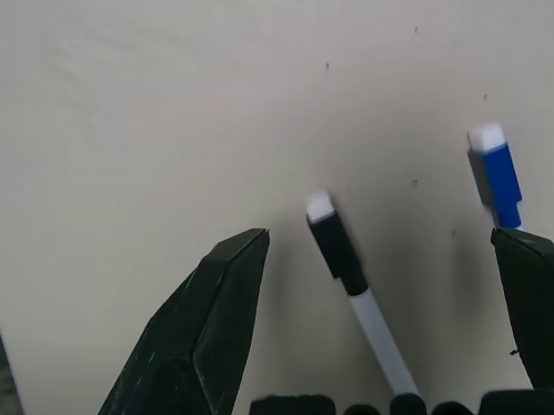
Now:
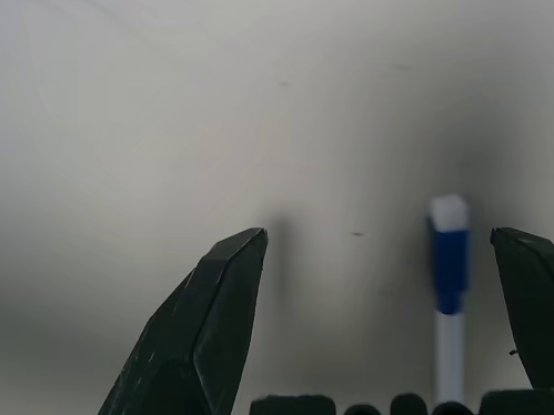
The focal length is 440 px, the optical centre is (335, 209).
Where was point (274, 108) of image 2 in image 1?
[327, 85]
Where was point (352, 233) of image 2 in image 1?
[415, 182]
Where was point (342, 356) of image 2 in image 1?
[433, 311]
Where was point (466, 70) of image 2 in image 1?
[471, 16]
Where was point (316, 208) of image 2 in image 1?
[380, 166]
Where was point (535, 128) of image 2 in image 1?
[536, 50]
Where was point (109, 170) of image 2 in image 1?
[191, 179]
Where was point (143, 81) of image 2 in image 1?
[212, 88]
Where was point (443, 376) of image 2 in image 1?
hidden
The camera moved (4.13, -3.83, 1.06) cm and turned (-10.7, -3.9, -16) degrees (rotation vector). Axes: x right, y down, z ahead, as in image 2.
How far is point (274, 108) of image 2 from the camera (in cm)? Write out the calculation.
Match in image 1: (327, 85)
Lens distortion: small
Corrected for the turn = (327, 85) rotated by (10.7, 3.9, 16) degrees = (406, -2)
Parallax in x = 406 − 274 = 132 px
Pixels from centre = 406 − 335 = 71 px
Depth = (focal length × move right − pixels from centre × move ahead) / parallax = (440 × 4.13 − 71 × 1.06) / 132 = (1817.2 − 75.26) / 132 = 1741.94 / 132 = 13.2 cm
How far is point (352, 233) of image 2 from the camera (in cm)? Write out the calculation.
Match in image 1: (415, 182)
Lens distortion: small
Corrected for the turn = (415, 182) rotated by (10.7, 3.9, 16) degrees = (465, 126)
Parallax in x = 465 − 352 = 113 px
Pixels from centre = 465 − 335 = 130 px
Depth = (focal length × move right − pixels from centre × move ahead) / parallax = (440 × 4.13 − 130 × 1.06) / 113 = (1817.2 − 137.8) / 113 = 1679.4 / 113 = 14.9 cm
